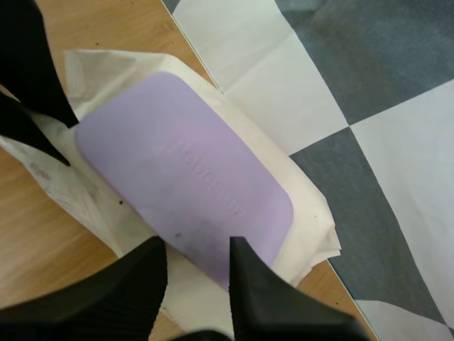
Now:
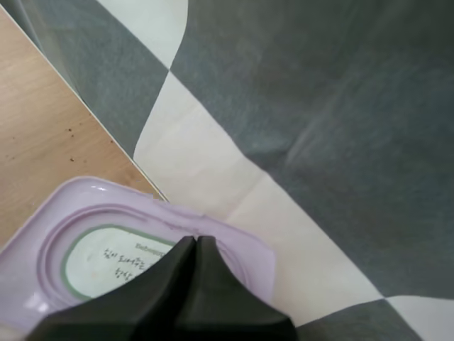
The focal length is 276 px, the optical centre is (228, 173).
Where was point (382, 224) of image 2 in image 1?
[366, 63]
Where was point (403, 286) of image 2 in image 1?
[364, 111]
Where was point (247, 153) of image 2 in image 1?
[284, 11]
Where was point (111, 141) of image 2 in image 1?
out of view
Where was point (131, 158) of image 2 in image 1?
[171, 12]
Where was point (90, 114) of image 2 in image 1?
out of view
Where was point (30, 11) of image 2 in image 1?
out of view
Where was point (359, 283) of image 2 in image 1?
[335, 118]
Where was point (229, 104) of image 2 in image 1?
out of view
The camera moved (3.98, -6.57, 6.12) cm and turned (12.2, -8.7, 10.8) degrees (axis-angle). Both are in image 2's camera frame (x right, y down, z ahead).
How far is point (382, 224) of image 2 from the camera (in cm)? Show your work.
In image 1: (366, 63)
Lens distortion: small
With the camera's turn undone = (366, 63) rotated by (-12.2, 8.7, -10.8) degrees = (392, 93)
Disparity in y = 93 − 224 = -131 px
Pixels from centre = 93 − 173 = -80 px
Depth = (focal length × move down − pixels from centre × move ahead) / disparity = (276 × (-6.57) − (-80) × 6.12) / (-131) = (-1813.32 − (-489.6)) / (-131) = -1323.72 / (-131) = 10.1 cm
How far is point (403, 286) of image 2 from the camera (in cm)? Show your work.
In image 1: (364, 111)
Lens distortion: small
With the camera's turn undone = (364, 111) rotated by (-12.2, 8.7, -10.8) degrees = (405, 138)
Disparity in y = 138 − 286 = -148 px
Pixels from centre = 138 − 173 = -35 px
Depth = (focal length × move down − pixels from centre × move ahead) / disparity = (276 × (-6.57) − (-35) × 6.12) / (-148) = (-1813.32 − (-214.2)) / (-148) = -1599.12 / (-148) = 10.8 cm
